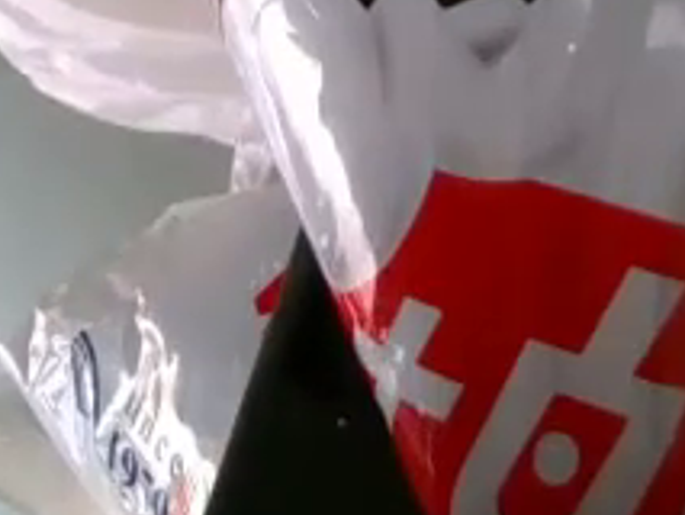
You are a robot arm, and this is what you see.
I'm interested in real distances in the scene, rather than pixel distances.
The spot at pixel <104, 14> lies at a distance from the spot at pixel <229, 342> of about 18.6 cm.
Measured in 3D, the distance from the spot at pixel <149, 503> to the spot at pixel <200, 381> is 1.5 cm.
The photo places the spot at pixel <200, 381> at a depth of 11.6 cm.
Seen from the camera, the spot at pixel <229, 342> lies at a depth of 11.9 cm.
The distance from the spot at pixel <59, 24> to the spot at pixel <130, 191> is 123.1 cm.
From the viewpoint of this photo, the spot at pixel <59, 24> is 29.0 cm away.
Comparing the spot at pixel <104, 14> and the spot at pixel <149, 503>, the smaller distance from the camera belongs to the spot at pixel <149, 503>.
